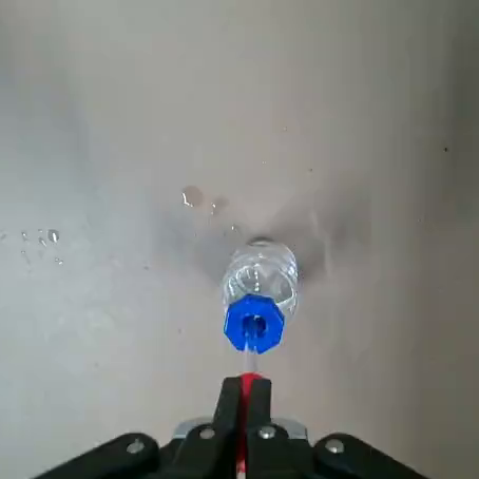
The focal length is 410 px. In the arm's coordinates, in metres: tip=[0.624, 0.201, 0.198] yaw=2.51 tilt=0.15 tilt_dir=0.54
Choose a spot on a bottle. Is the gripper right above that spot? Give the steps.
Bottle: at (260, 285)
Where the gripper would land: (265, 311)
Offset right in the image ≈ -0.006 m
Offset up in the image ≈ 0.008 m
Image right, in the arm's axes = (cos(yaw), sin(yaw)) = (cos(2.51), sin(2.51)) = (-0.807, 0.590)
Image up, in the arm's axes = (-sin(yaw), cos(yaw)) = (-0.590, -0.807)
Move = offset right × image right + offset up × image up = -0.006 × (-0.807, 0.590) + 0.008 × (-0.590, -0.807) = (0.000, -0.010) m
Goal = tip + move = (0.624, 0.201) + (0.000, -0.010) = (0.624, 0.191) m
Distance to move = √(0.000² + (-0.010)²) = 0.010 m
Lined up (within 0.02 m)? 0.010 < 0.02, so yes
